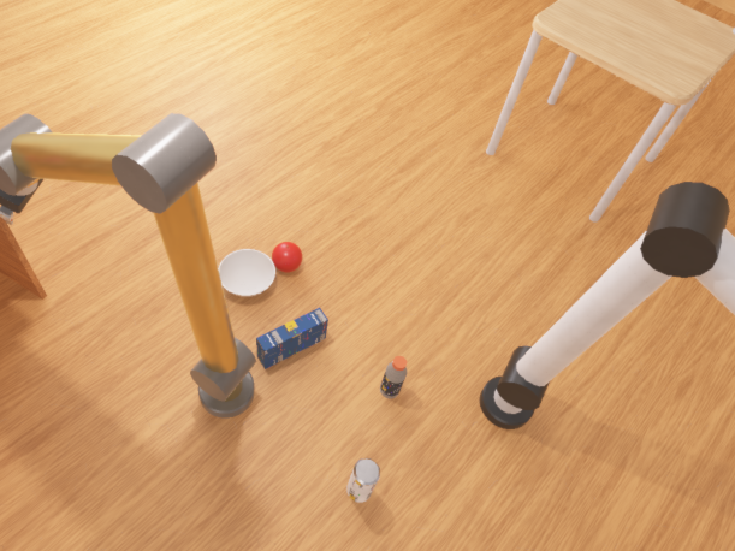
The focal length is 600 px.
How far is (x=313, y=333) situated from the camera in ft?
4.638

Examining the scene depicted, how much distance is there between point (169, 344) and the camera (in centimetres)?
141.0

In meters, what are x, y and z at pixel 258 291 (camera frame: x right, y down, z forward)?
(-0.281, 0.042, 1.517)

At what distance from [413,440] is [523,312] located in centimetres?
48.2

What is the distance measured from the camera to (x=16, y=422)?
1.255 meters

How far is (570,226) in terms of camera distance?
1.806m

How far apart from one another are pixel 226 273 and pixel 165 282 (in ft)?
0.519

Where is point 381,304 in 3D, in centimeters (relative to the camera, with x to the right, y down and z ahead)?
(3.6, 7.7, 155.8)

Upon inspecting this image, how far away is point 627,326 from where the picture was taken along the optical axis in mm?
1621

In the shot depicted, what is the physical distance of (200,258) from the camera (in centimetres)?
92.9

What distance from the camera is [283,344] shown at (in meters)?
1.363

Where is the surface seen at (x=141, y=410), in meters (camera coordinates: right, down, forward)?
(-0.506, 0.303, 1.309)

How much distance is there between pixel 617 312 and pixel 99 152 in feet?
2.769

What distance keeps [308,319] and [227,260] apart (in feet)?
0.975

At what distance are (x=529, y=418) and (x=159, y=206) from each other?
3.215ft

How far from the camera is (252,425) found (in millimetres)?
1325

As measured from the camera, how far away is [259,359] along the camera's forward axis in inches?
55.64
